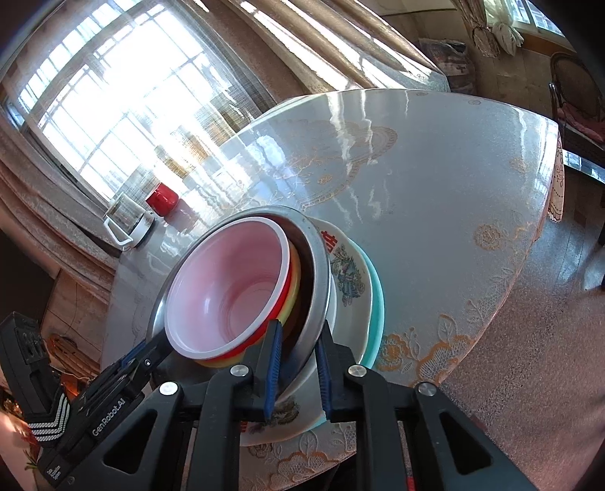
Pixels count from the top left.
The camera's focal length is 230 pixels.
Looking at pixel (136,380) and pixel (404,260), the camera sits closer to pixel (136,380).
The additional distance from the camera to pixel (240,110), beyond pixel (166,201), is 35.0cm.
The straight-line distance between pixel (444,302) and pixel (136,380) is 21.6cm.
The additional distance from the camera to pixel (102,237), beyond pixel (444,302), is 70.4cm.
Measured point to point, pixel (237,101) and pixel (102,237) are 94.3cm apart.
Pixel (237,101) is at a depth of 90.1cm.
